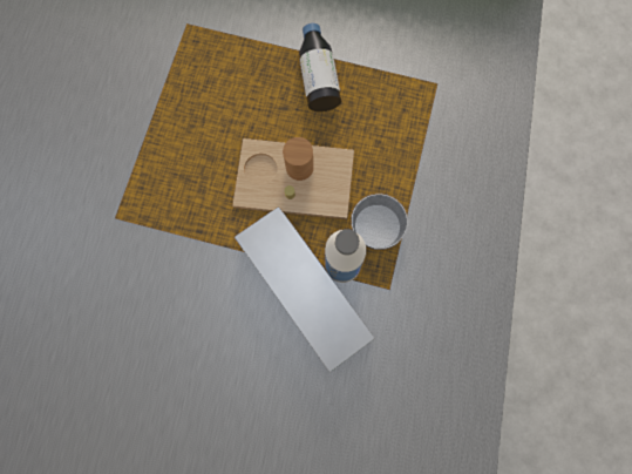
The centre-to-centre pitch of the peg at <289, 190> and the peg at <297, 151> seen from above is 0.047 meters.
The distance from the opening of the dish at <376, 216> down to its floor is 0.033 meters.
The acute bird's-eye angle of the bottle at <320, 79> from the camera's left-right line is 81°.
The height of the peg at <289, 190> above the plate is 0.021 meters.
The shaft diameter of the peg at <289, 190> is 0.016 meters.
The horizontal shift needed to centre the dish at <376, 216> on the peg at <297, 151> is 0.151 meters.
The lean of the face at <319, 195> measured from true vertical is 90°.
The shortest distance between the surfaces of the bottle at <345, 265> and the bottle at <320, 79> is 0.226 meters.
